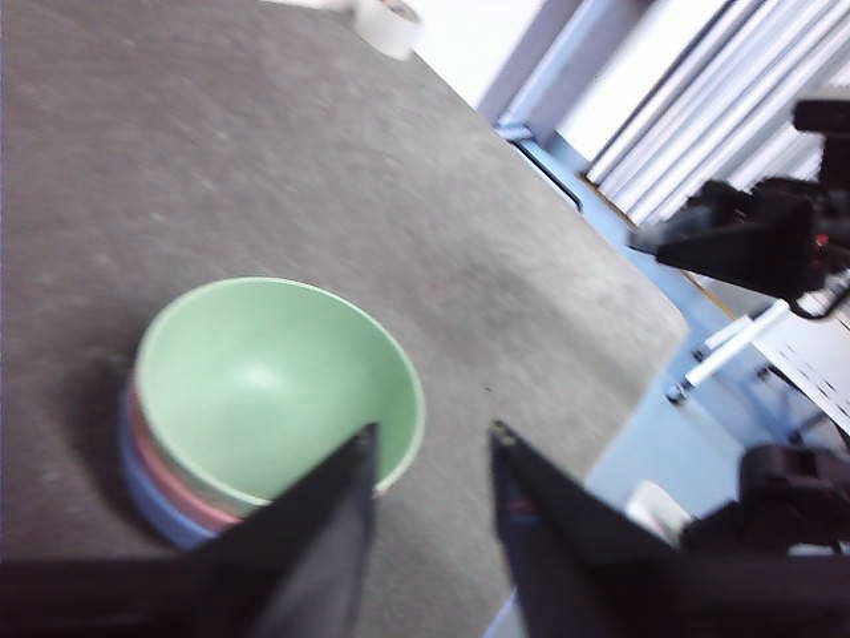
The green bowl at column 260, row 371 left of the gripper? Write 1 for yes and 0 for no.
Answer: 1
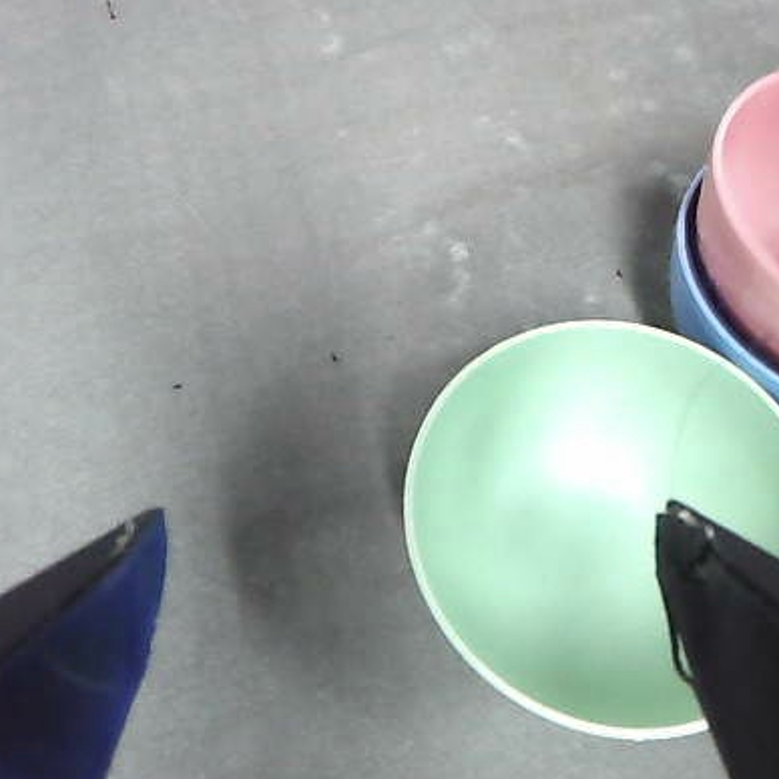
The green bowl at column 551, row 450 left of the gripper? Write 1 for yes and 0 for no.
Answer: 0
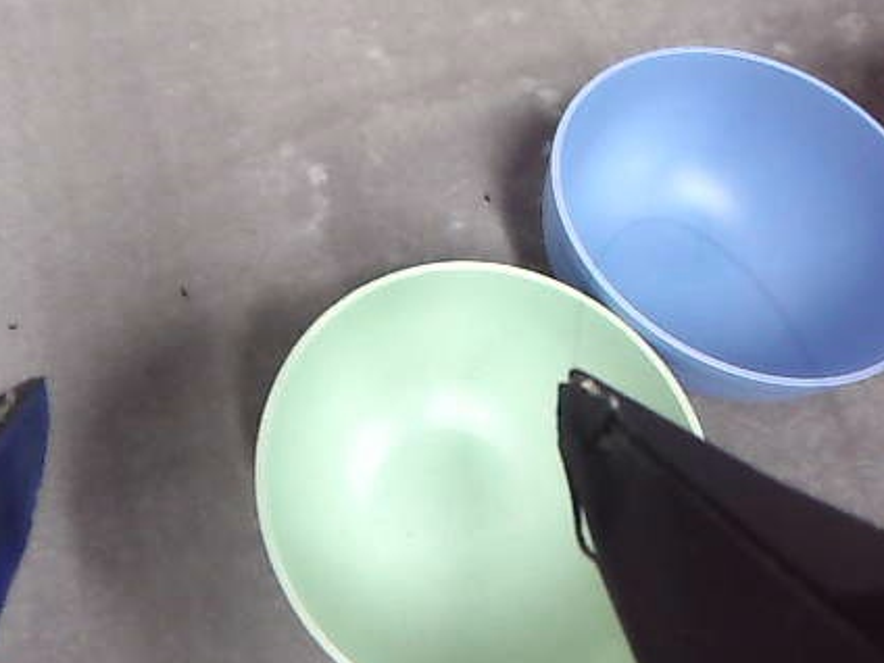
The green bowl at column 411, row 488 left of the gripper? Write 1 for yes and 0 for no.
Answer: 0
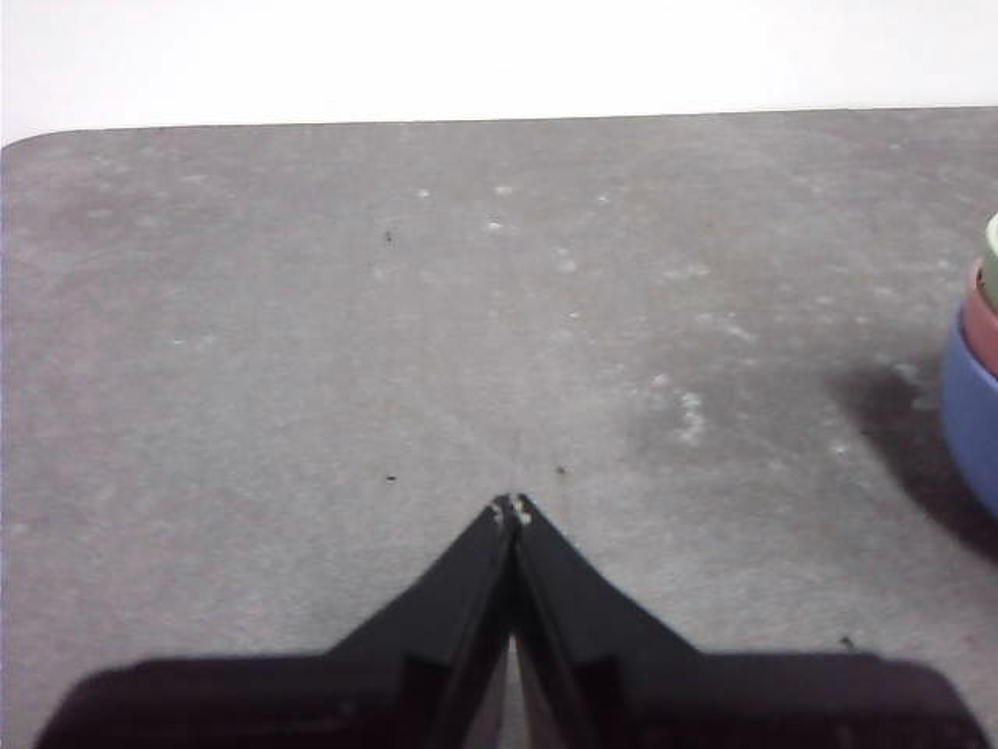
The blue bowl at column 969, row 383 left of the gripper? Write 1 for yes and 0 for no.
Answer: 0
